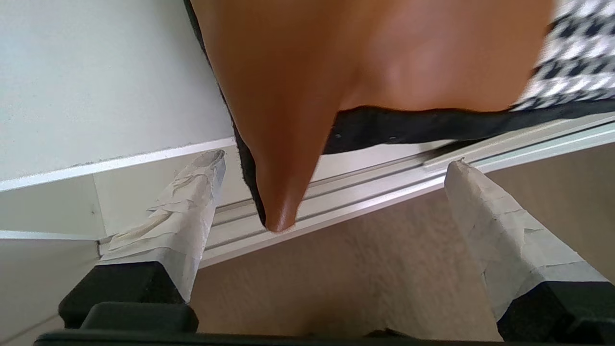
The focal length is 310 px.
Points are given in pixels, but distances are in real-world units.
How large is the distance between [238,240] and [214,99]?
46.9 centimetres

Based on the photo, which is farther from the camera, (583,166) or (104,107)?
(583,166)

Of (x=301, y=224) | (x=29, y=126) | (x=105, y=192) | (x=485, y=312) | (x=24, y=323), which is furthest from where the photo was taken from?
(x=485, y=312)

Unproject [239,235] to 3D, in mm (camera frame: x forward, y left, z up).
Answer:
(644, 139, -120)

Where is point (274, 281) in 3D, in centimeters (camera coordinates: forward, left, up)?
(74.8, 8.0, -25.0)

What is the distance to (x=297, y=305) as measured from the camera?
0.759 m

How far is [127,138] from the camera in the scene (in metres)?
0.192

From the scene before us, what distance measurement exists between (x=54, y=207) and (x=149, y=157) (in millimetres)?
220

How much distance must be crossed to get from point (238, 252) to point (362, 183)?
0.344 meters

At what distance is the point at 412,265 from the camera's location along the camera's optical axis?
898 mm

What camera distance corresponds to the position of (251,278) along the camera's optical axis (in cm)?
72.9

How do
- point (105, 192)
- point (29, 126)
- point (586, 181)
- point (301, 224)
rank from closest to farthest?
point (29, 126), point (105, 192), point (301, 224), point (586, 181)

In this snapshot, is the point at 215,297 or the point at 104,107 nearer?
the point at 104,107

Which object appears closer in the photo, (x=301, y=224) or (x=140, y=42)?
(x=140, y=42)

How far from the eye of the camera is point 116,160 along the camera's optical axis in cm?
18.9

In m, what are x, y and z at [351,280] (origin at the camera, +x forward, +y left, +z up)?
(0.822, -0.116, -0.272)

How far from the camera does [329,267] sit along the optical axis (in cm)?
80.6

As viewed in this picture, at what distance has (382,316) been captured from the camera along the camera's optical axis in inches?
32.79

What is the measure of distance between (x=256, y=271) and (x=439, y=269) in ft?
1.805

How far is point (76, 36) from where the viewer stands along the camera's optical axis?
0.193 meters

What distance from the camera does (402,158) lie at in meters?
0.829

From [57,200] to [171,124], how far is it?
9.51 inches
